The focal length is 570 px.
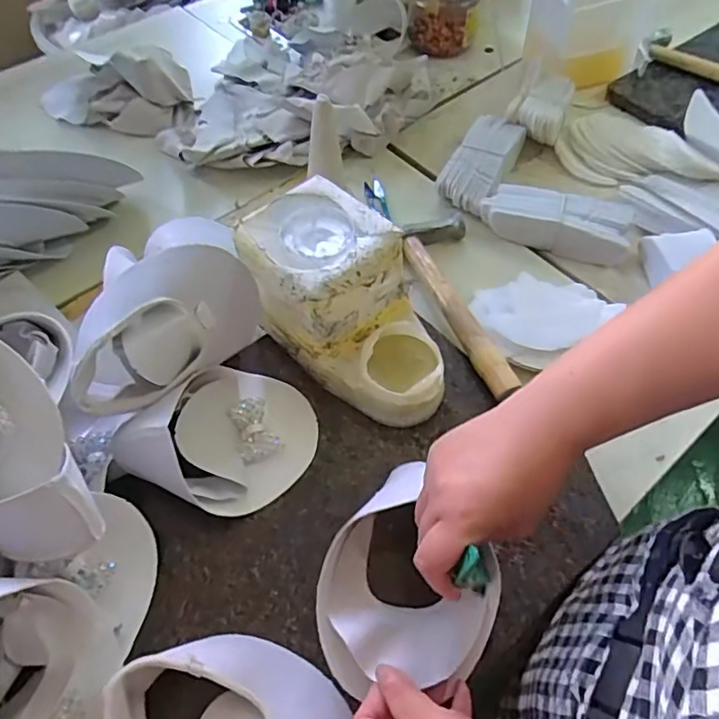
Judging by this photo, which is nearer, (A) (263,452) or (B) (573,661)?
(B) (573,661)

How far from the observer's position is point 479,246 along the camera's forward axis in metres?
0.646

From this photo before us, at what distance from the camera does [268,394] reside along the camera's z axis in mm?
516

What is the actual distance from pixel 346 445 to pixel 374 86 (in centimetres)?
46.5

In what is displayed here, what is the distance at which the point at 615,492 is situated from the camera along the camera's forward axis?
19.47 inches

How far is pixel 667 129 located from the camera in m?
0.712

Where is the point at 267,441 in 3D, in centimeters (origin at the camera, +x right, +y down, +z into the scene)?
(-7.9, 7.0, 48.6)

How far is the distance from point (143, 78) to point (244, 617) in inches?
25.61

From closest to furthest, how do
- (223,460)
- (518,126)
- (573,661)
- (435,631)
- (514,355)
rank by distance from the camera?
(573,661)
(435,631)
(223,460)
(514,355)
(518,126)

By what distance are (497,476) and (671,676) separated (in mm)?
123

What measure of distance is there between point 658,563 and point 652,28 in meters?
0.778

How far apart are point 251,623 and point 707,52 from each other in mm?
919

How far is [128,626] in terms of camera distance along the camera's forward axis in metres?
0.413

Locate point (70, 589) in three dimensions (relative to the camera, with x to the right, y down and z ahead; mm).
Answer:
(-186, 148, 366)

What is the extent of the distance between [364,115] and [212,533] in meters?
0.500

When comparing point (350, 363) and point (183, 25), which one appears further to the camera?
point (183, 25)

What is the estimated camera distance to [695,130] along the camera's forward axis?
2.291 feet

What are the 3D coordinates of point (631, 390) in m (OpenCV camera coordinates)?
(0.155, 0.018, 0.324)

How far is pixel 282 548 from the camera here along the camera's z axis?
448 mm

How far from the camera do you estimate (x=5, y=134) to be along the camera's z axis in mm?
760

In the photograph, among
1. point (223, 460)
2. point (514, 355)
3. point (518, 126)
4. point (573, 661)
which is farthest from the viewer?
point (518, 126)

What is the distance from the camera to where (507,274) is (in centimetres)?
63.2

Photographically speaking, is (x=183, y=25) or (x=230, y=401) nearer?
(x=230, y=401)
